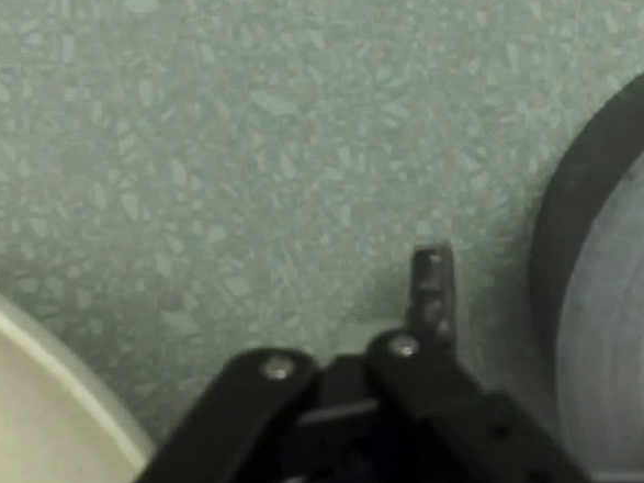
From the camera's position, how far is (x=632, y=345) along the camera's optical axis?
5.09 inches

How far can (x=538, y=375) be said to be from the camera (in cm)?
19.0

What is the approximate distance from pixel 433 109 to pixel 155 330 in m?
0.086

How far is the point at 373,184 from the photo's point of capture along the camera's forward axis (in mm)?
185

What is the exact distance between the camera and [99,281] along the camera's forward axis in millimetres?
202

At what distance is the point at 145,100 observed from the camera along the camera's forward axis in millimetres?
189

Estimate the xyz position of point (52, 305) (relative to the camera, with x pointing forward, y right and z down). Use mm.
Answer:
(205, -63, 15)

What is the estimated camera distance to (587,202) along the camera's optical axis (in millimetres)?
137

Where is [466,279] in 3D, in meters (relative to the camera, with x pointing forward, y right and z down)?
(0.187, 0.034, 0.009)

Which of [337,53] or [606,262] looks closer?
[606,262]

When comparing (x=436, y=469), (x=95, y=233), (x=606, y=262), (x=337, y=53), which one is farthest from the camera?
(x=95, y=233)

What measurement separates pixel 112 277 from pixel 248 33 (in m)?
0.067

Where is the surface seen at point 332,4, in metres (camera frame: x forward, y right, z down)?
(0.176, 0.002, -0.052)

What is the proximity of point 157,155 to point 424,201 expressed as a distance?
0.062 metres

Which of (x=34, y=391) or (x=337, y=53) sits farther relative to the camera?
(x=34, y=391)

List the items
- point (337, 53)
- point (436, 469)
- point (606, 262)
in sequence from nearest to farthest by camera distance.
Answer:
point (436, 469) → point (606, 262) → point (337, 53)

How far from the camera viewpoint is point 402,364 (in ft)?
0.390

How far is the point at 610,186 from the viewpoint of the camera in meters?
0.129

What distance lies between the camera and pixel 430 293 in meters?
0.142

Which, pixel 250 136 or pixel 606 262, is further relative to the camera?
pixel 250 136

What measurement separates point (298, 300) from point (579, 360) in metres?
0.079

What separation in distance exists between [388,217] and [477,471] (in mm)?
102

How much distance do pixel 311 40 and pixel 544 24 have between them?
5.2cm
